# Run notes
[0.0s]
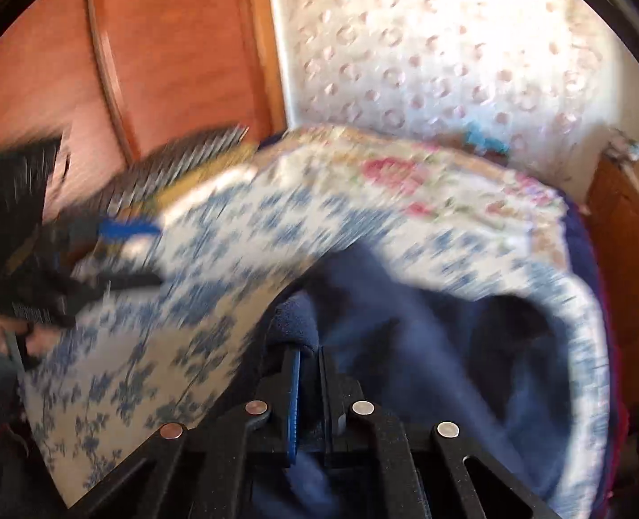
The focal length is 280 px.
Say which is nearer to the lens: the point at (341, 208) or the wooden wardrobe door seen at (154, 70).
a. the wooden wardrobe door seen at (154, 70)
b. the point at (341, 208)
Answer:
b. the point at (341, 208)
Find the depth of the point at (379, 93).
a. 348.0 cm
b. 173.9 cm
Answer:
b. 173.9 cm
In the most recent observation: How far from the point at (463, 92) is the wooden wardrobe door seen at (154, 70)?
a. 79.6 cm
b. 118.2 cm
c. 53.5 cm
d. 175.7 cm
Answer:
d. 175.7 cm
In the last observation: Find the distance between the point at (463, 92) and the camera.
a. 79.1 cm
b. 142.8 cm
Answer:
b. 142.8 cm
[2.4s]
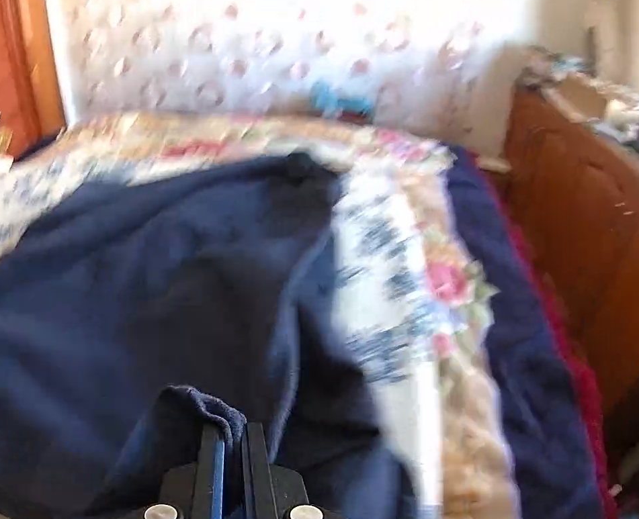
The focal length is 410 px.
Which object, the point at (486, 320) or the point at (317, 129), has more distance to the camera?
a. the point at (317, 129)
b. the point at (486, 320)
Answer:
a. the point at (317, 129)
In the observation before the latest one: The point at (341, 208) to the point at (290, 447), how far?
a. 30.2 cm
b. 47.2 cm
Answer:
a. 30.2 cm
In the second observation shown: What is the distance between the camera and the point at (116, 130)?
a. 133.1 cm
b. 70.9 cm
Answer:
a. 133.1 cm
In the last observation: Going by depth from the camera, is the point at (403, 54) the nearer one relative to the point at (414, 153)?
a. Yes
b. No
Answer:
b. No
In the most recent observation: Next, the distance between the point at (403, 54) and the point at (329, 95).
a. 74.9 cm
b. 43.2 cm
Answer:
b. 43.2 cm
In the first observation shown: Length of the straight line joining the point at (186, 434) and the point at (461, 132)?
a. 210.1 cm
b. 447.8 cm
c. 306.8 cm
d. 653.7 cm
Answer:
a. 210.1 cm
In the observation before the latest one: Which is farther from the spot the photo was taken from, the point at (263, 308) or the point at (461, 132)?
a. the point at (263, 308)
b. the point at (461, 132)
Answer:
b. the point at (461, 132)
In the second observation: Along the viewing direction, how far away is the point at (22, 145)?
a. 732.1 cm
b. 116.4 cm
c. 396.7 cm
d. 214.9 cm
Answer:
b. 116.4 cm
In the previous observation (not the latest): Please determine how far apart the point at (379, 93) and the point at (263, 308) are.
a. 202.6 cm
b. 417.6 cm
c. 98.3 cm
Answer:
a. 202.6 cm
